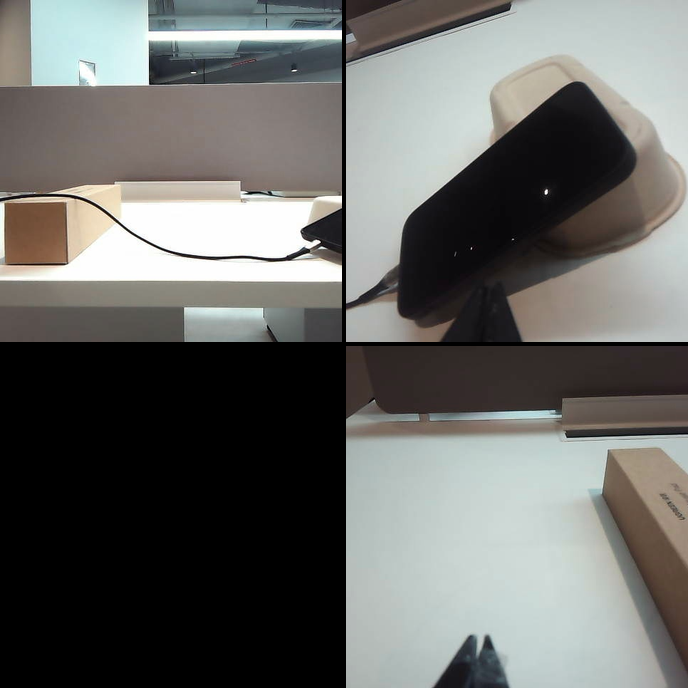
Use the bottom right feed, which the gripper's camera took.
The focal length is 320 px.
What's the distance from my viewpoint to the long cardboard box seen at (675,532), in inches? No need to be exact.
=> 10
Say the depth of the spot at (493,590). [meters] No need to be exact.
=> 0.30
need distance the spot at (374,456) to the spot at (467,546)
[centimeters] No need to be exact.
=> 35
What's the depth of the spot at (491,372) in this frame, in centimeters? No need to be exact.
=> 72
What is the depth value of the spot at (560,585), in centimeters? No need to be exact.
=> 31
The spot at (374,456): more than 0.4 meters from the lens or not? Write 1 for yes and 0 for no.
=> 1
